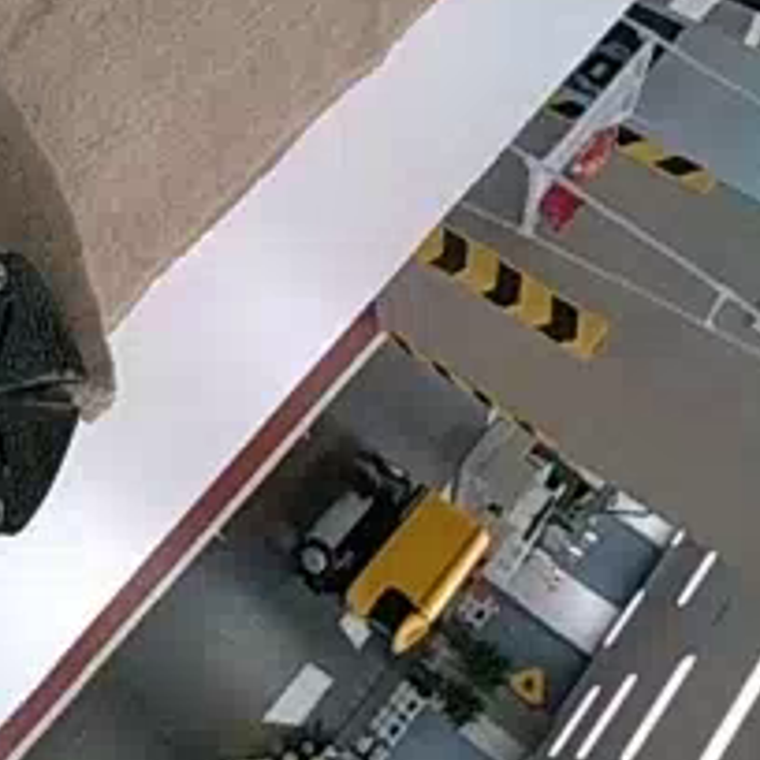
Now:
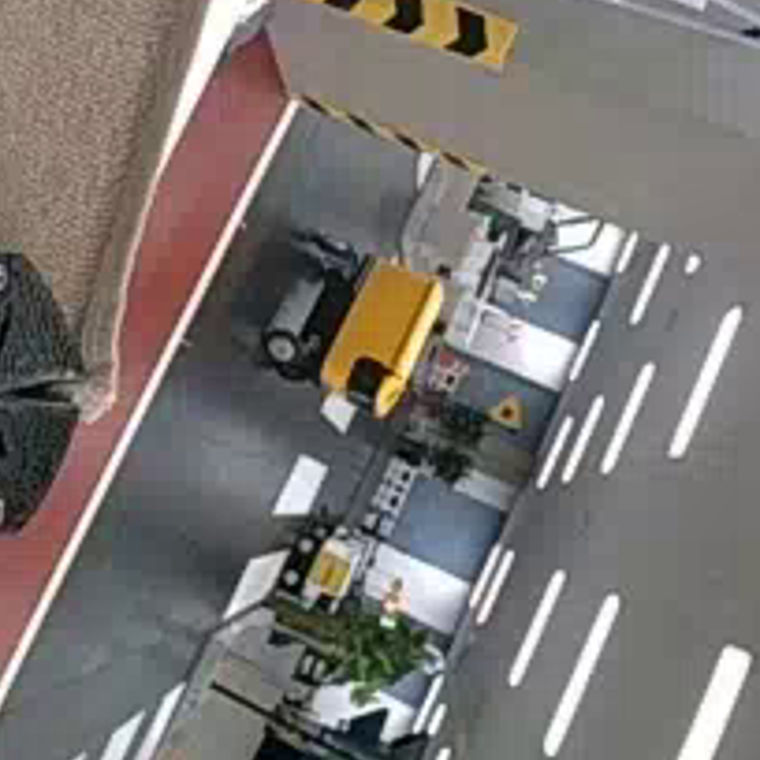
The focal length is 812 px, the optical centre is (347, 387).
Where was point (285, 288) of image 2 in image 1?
[334, 497]
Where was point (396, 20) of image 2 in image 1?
[494, 293]
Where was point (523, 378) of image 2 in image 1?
[556, 632]
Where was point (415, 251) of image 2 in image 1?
[470, 484]
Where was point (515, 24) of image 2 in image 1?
[606, 323]
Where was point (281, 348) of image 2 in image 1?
[314, 559]
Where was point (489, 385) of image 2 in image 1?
[519, 632]
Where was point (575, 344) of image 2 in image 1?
[616, 609]
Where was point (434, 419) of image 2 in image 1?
[454, 650]
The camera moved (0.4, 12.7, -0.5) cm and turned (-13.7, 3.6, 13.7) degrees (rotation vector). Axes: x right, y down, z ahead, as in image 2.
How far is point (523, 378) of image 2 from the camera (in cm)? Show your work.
Match in image 1: (556, 632)
Lens distortion: small
Without the rotation = (556, 632) rotated by (13.7, -3.6, -13.7) degrees = (523, 383)
Disparity in y = 383 - 378 = 5 px, too small to triangulate
Depth by eye ≈ 1441.5 cm
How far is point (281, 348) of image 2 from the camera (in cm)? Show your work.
Match in image 1: (314, 559)
Lens distortion: small
Without the rotation = (314, 559) rotated by (13.7, -3.6, -13.7) degrees = (282, 373)
Disparity in y = 373 - 348 = 25 px
Pixels from centre = 373 - 387 = -14 px
Depth = (focal length · move down - pixels from centre · move ahead) / disparity = (812 · 12.7 - (-14) · (-0.5)) / 25 = (10312.4 - 7) / 25 = 10305.4 / 25 = 412.2 cm
